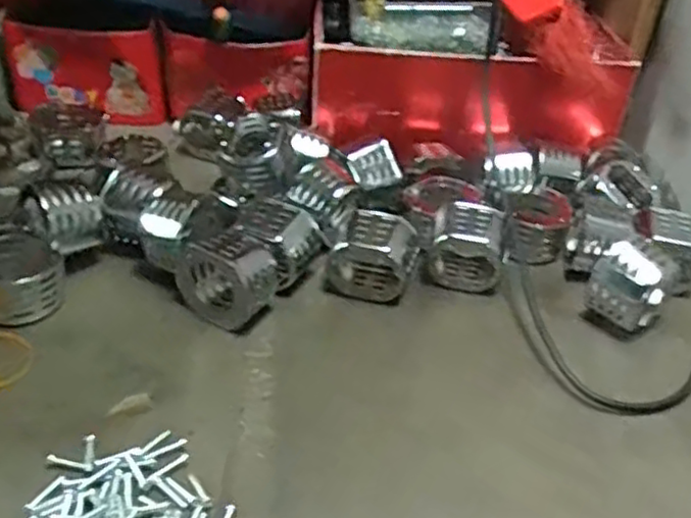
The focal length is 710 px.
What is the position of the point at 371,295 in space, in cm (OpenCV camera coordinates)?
(1.8, 2.5, 49.2)

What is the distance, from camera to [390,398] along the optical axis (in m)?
0.425

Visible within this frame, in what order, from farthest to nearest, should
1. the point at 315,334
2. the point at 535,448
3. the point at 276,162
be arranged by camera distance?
the point at 276,162 → the point at 315,334 → the point at 535,448

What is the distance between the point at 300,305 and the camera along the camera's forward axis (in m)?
0.481

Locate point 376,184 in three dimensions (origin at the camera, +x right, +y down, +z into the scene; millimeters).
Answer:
(23, -57, 545)

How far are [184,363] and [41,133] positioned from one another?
319 millimetres

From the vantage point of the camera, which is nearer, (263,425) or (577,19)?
(263,425)

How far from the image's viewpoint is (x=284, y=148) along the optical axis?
0.523m

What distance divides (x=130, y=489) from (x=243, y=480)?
0.178 feet

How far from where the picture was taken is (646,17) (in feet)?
1.978

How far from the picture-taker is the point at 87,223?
48.1 centimetres

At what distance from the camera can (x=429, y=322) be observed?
0.480 meters

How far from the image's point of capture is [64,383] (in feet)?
1.300

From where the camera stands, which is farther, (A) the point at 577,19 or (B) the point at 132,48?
(B) the point at 132,48

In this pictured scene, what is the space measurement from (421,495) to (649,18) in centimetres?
46.0

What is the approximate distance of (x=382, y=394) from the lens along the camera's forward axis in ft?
1.402

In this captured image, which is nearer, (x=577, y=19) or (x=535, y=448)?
(x=535, y=448)

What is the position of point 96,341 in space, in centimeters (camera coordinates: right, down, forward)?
(-14.6, 4.8, 42.7)

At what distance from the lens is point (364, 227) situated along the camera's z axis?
0.474 metres

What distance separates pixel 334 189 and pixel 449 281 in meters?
0.106

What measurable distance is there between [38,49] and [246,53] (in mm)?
188

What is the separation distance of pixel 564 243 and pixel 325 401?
23.4 centimetres

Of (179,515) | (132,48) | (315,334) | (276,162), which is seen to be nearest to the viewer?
(179,515)
